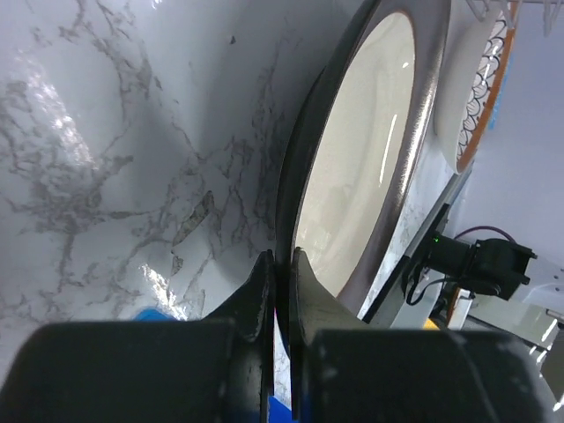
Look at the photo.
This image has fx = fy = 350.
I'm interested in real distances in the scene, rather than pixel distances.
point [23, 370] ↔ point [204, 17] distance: 11.8 cm.
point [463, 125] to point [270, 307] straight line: 48.1 cm.
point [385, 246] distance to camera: 29.2 cm.
